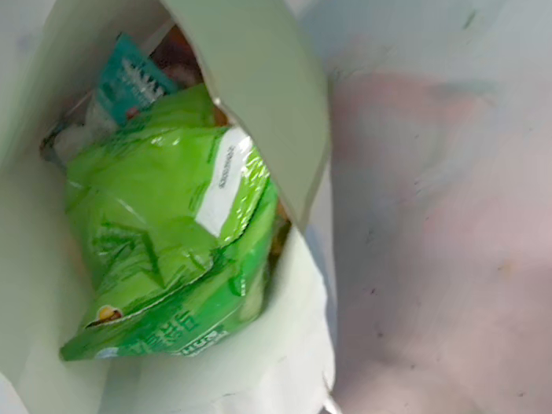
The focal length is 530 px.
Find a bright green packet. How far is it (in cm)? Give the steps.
Pixel: (169, 189)
Endpoints: (165, 352), (175, 94)
Span in the image = √((175 − 165)² + (352 − 94)²) = 258 px
Physical span ≈ 11.8 cm
Depth = focal length × physical span ÷ span in the image = 530 × 11.8 ÷ 258 = 24.2 cm
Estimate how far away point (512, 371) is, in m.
0.243
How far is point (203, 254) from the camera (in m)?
0.244
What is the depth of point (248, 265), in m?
0.240
